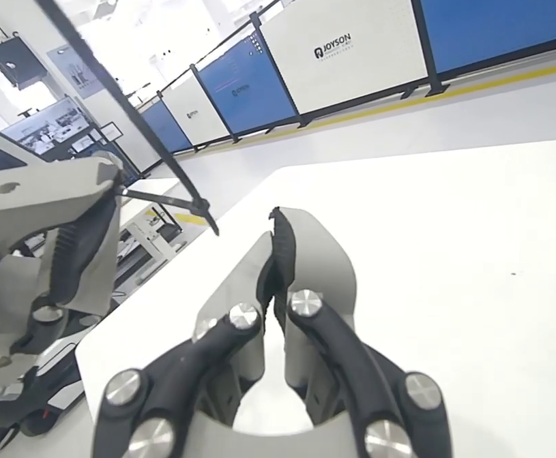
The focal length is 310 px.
Distance of the spot at pixel (71,79) from the lens?
11.8 feet
Distance of the spot at pixel (456,402) from the lens?
0.7 feet
Distance of the spot at pixel (59,418) from the lens?
5.2 feet
Distance of the spot at pixel (139,253) from the lens?
7.4 feet
Distance of the spot at pixel (524,271) from the lens?
0.8 feet
Distance of the spot at pixel (494,434) from the lens?
0.6 feet
